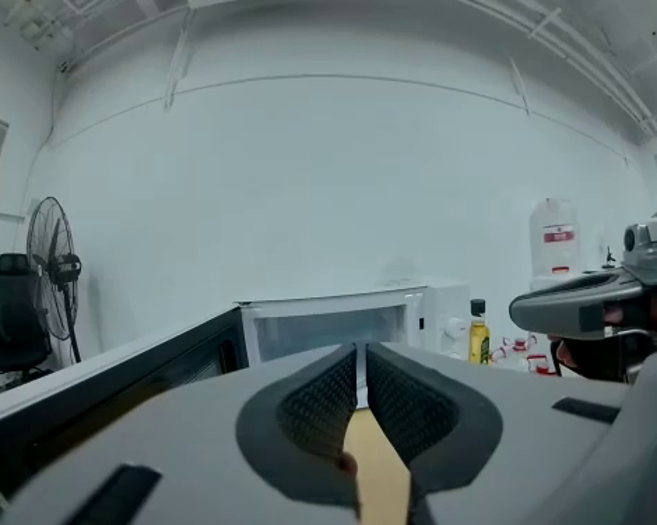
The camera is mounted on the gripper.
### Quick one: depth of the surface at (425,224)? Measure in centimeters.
101 centimetres

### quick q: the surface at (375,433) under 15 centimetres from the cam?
No

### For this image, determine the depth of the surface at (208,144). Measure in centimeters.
99 centimetres

